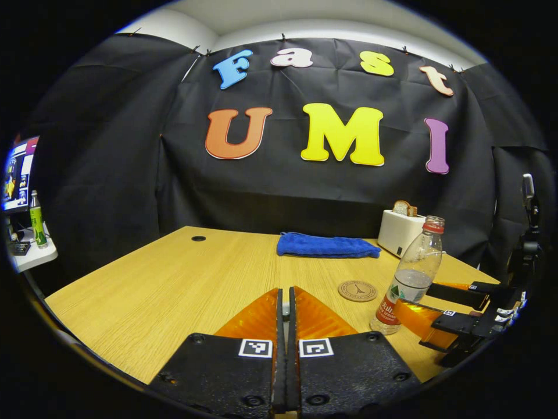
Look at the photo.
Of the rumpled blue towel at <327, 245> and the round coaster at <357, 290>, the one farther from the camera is the rumpled blue towel.
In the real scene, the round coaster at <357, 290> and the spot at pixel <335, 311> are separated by 9.0 cm, point to point.
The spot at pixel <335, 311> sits 27.8 cm from the camera.
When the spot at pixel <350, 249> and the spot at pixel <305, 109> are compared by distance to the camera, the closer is the spot at pixel <350, 249>.
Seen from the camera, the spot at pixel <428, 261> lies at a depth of 15.6 cm.
